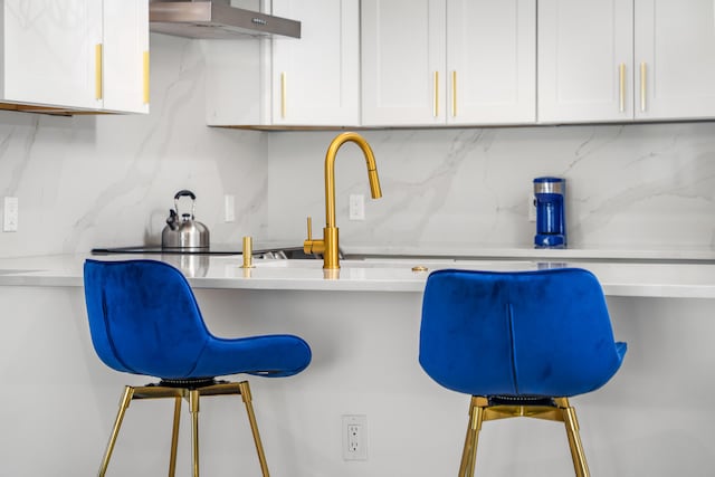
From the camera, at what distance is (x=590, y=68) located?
4.29 meters

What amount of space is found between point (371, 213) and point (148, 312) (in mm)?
2646

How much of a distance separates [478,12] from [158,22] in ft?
4.72

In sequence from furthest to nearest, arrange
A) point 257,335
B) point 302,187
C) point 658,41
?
1. point 302,187
2. point 658,41
3. point 257,335

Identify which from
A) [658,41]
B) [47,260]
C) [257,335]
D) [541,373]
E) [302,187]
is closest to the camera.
[541,373]

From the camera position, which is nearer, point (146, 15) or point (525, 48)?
point (146, 15)

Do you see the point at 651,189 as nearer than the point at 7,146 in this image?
No

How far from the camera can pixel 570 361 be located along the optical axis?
2.08 m

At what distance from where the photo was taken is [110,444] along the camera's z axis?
2.56 meters

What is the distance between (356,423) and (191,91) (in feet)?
6.92

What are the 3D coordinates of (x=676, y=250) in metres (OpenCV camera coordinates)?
(1.36, 0.05, 4.28)

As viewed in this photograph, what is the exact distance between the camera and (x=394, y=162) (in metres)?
4.91

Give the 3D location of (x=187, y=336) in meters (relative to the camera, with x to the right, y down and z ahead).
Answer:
(-0.40, 0.23, 2.39)

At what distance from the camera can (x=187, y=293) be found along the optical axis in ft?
7.84

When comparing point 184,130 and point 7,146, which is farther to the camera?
point 184,130

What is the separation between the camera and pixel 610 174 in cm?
463

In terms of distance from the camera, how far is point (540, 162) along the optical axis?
473cm

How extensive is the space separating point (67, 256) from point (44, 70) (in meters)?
0.77

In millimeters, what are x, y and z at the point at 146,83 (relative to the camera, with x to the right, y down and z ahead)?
(-740, -545, 3533)

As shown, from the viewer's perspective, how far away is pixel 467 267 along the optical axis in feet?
9.01

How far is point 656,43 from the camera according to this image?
4203 mm

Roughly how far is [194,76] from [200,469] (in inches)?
79.9

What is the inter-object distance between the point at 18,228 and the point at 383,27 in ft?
6.29
